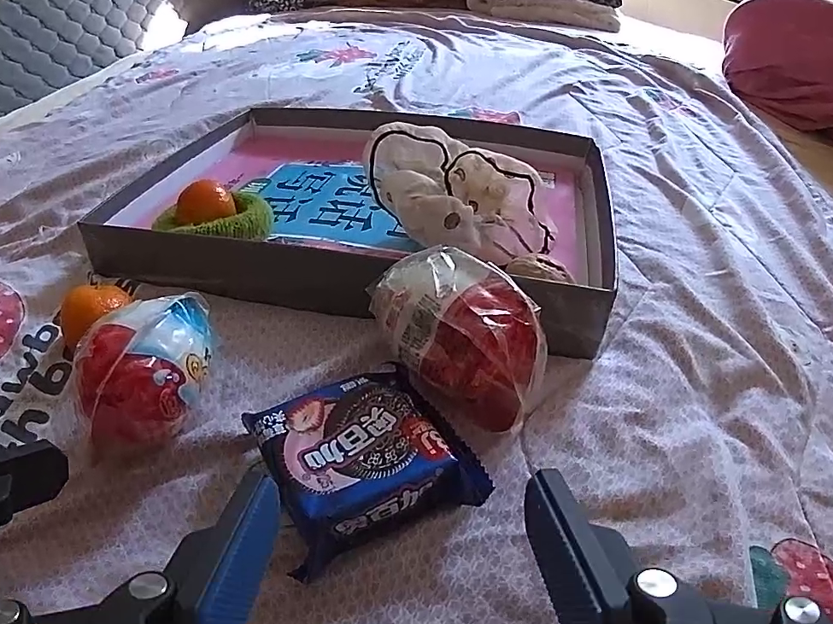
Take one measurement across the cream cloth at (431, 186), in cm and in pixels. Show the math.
Real span ≈ 10.3 cm
Edges: (364, 167), (546, 220)
Apparent span = √((546 − 364)² + (220 − 167)²) = 190 px
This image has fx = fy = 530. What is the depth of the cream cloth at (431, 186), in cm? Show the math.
Depth = focal length × real span ÷ apparent span = 530 × 10.3 ÷ 190 = 28.7 cm
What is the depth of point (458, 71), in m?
0.602
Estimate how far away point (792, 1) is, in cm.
54.1
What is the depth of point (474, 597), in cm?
15.2
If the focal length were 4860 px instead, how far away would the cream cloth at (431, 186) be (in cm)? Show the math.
Depth = focal length × real span ÷ apparent span = 4860 × 10.3 ÷ 190 = 263.5 cm
